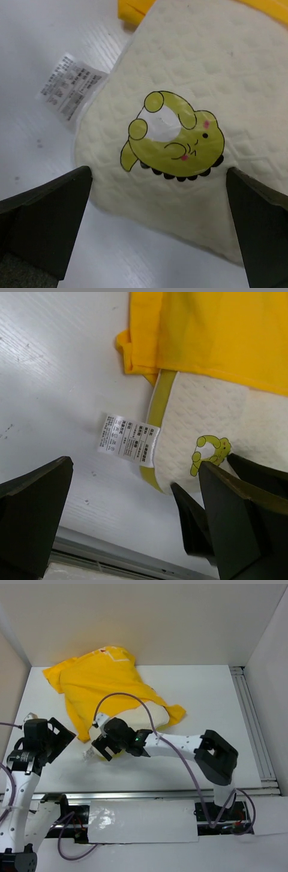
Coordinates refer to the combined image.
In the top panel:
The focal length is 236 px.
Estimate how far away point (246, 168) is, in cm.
14.0
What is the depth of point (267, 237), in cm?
8.9
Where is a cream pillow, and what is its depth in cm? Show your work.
Location: (269, 90)
Edges: (188, 241), (276, 23)
Size in the image = √((276 − 188)² + (241 − 23)²) = 235 px
Physical size ≈ 14.8 cm
Distance from the camera = focal length × physical size / size in the image = 236 × 14.8 / 235 = 14.9 cm
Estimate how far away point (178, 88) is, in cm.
14.3
